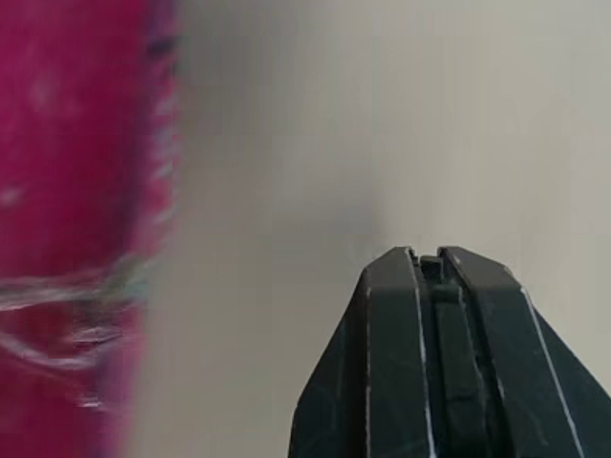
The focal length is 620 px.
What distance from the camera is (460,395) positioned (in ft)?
0.20

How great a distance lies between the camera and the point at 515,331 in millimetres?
66

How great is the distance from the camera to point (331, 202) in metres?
0.11

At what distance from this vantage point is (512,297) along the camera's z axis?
2.76 inches

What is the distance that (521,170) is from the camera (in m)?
0.12

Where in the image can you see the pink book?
[13,146]

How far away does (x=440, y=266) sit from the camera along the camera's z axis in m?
0.08

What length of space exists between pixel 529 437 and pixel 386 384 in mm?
14

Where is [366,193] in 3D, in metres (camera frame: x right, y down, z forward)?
(0.012, -0.007, 0.116)

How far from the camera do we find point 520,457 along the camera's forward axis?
0.06 m

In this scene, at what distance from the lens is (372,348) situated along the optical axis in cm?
6.4

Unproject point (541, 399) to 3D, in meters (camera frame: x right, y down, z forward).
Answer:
(0.023, 0.017, 0.059)

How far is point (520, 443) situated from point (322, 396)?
2.0 cm
